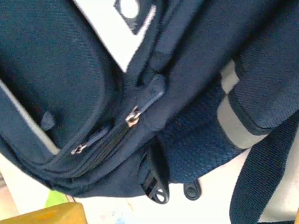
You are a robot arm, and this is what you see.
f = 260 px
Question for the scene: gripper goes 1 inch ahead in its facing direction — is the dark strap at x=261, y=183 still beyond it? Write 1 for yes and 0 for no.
1
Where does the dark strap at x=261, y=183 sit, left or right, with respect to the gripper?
Right
